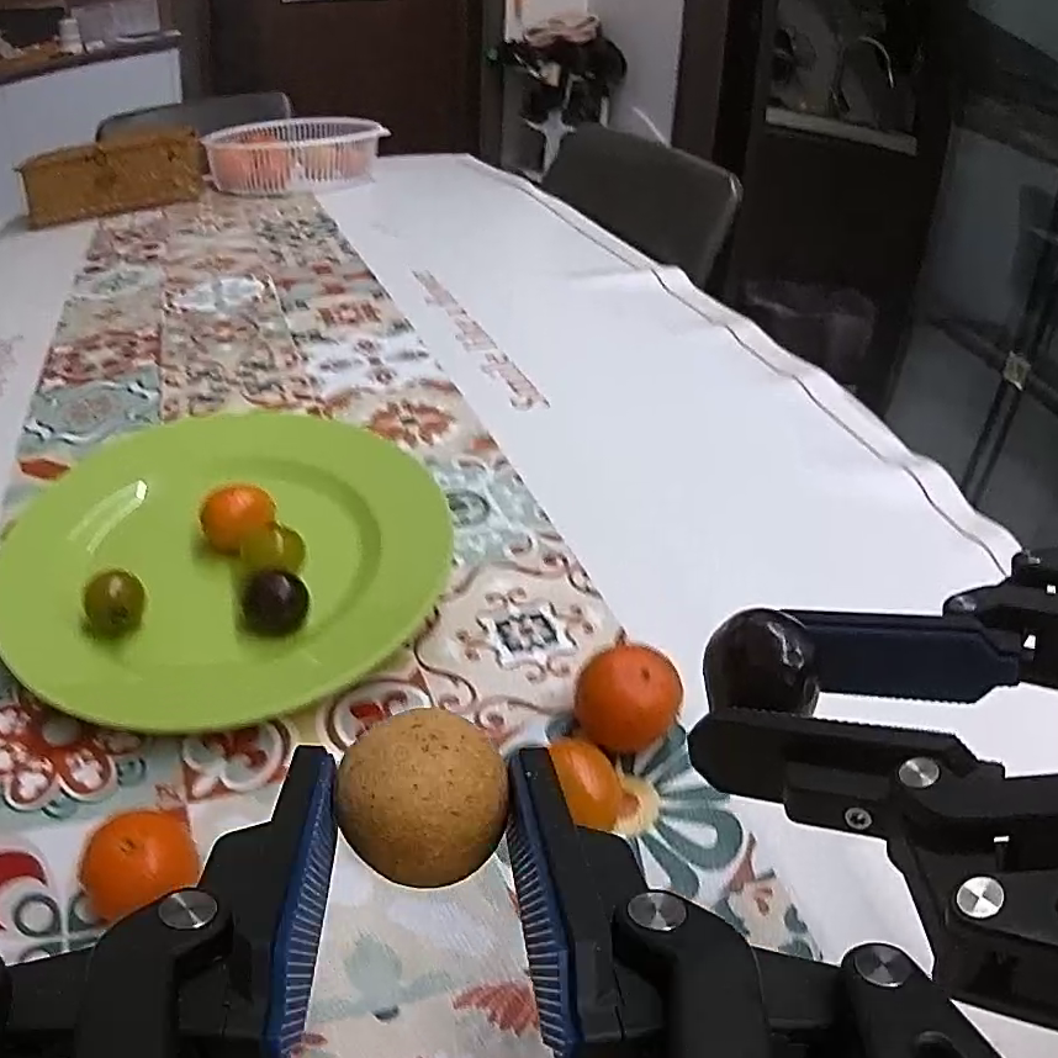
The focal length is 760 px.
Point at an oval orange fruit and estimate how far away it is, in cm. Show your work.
Position in the image: (630, 687)
Endpoints: (586, 664), (668, 728)
Size in the image = sqrt((668 - 586)^2 + (728 - 664)^2) = 104 px
Real size ≈ 3.8 cm
Distance = focal length * real size / size in the image = 760 * 3.8 / 104 = 27.8 cm
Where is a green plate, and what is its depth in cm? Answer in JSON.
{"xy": [370, 514], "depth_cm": 36.8}
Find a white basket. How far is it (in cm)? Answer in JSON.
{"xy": [295, 153], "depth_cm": 90.3}
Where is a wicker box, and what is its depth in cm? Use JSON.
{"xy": [144, 169], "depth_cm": 88.3}
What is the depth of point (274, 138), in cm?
103.6
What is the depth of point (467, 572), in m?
0.354
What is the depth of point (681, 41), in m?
1.526
